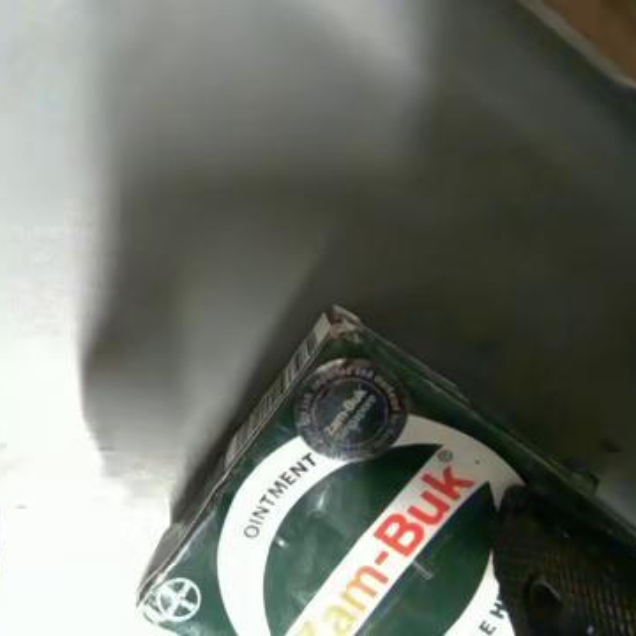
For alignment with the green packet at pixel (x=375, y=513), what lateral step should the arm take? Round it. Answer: Right: 2 cm.
